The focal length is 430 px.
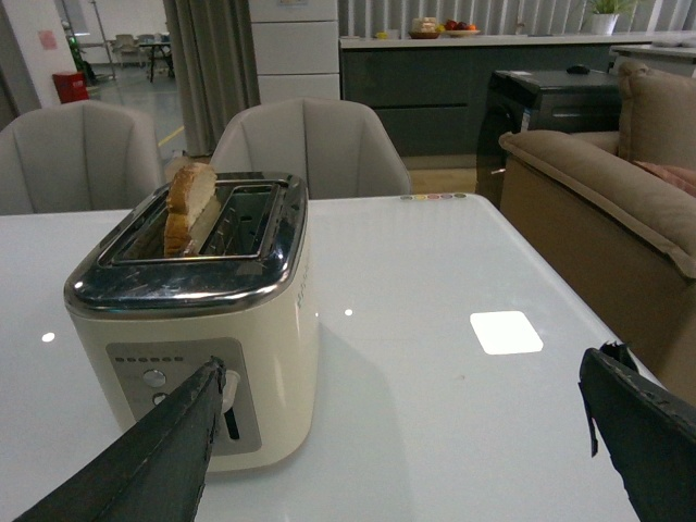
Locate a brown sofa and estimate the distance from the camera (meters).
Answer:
(609, 196), 1.155 meters

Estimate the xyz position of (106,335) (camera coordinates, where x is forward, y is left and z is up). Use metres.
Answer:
(0.258, 0.146, -0.042)

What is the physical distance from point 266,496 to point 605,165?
130.4cm

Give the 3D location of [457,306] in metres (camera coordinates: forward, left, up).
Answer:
(0.567, -0.142, -0.052)

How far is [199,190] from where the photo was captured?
0.348 metres

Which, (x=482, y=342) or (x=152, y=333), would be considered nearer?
(x=152, y=333)

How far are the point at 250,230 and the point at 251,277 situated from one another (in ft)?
0.568

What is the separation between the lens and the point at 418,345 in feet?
1.643

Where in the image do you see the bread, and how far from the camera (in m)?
(190, 206), 0.332 m

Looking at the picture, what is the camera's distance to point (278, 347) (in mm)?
287

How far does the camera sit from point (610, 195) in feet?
3.785

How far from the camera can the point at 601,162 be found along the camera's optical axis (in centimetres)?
127.1

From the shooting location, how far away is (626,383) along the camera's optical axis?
3.35 inches

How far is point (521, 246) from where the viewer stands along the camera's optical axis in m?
0.704

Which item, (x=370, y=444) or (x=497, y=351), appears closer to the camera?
(x=370, y=444)

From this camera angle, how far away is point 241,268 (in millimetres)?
279

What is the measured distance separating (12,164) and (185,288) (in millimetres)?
1044

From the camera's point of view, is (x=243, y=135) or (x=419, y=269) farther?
(x=243, y=135)

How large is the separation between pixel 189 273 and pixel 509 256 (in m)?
0.539
